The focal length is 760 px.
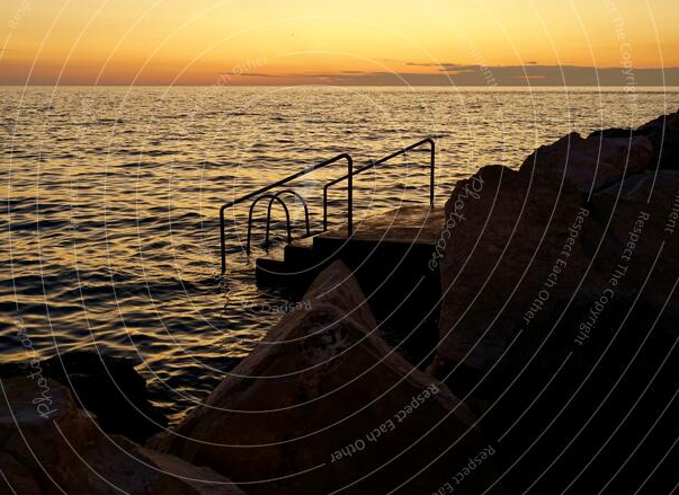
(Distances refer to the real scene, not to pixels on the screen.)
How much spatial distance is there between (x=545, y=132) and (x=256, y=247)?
166 ft

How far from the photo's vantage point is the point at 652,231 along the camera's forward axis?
23.5 feet

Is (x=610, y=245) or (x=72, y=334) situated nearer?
(x=610, y=245)

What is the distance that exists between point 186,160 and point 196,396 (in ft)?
108

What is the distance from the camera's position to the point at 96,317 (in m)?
12.8

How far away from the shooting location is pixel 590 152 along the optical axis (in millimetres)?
9816

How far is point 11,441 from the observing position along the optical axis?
411 cm

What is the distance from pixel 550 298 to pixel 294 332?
244 cm

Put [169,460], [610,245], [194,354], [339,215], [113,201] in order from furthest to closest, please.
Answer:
[113,201], [339,215], [194,354], [610,245], [169,460]

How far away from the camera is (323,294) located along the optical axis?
642 centimetres

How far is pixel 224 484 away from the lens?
15.9 feet

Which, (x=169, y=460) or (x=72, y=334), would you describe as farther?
(x=72, y=334)

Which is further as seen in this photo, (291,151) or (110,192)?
(291,151)

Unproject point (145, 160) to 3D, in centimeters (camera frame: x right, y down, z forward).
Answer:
(-1095, -490, 4231)

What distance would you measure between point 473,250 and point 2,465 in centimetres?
493

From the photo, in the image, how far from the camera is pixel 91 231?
20097mm

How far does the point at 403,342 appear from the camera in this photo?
10599 millimetres

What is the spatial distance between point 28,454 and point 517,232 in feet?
16.4

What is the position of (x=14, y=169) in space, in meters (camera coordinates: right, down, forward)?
(-15.39, -3.67, 35.09)

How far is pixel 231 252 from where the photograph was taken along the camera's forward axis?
18145mm

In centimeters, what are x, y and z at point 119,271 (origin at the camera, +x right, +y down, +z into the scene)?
(-468, 51, 1599)

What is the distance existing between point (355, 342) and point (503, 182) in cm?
282

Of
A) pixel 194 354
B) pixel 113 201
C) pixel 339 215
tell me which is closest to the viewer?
pixel 194 354
